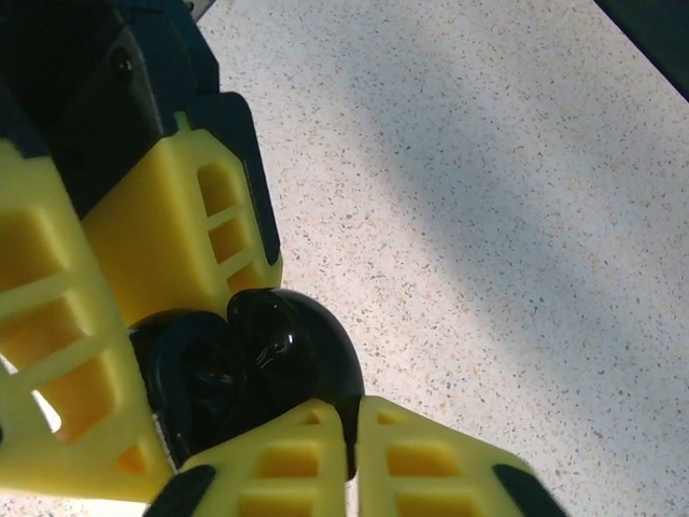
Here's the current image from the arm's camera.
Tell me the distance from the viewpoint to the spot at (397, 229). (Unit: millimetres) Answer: 350 mm
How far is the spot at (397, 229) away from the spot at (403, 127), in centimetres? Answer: 9.7 cm
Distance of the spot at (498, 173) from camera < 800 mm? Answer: yes
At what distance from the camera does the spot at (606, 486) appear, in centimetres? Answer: 30.9 cm
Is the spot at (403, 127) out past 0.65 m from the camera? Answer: no
